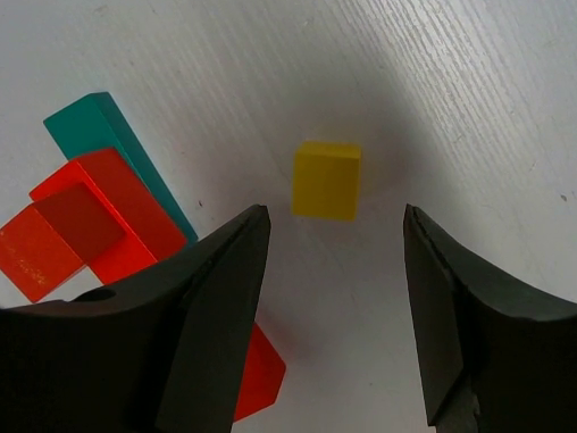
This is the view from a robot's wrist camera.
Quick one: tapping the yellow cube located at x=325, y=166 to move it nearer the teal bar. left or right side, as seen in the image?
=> right
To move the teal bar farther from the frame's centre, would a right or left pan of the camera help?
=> right
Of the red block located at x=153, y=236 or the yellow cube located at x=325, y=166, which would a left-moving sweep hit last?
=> the red block
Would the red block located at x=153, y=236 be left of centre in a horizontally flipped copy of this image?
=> no
